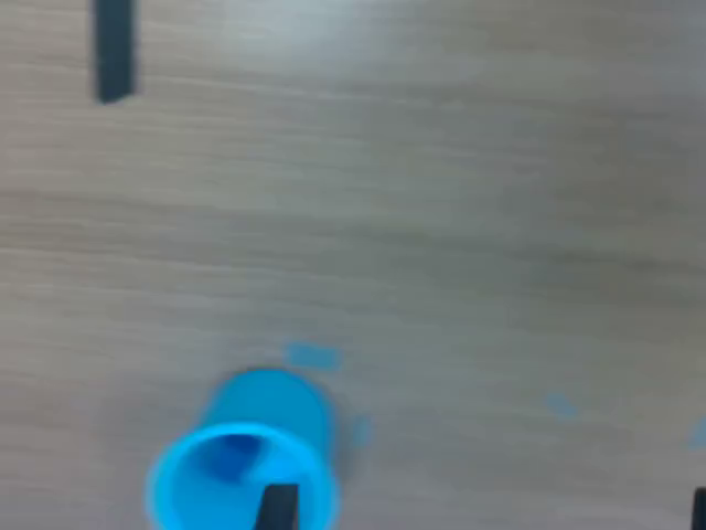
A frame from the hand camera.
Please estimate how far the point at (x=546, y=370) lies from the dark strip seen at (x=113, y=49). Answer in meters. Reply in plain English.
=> Estimated: 0.309 meters.
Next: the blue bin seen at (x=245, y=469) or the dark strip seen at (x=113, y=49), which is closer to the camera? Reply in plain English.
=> That's the dark strip.
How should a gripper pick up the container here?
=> Grip it gently by the rim or sides so that it isn't squashed or knocked over.
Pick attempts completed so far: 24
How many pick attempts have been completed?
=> 24 pick attempts
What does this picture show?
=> It is a slightly blurry view of a wood-grain surface with a blue, open-topped cup-like container, a few small blue patches, and dark pieces at the edges of the frame.
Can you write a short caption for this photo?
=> A bright blue cup on a wood-grain surface, seen from a gripper's camera.
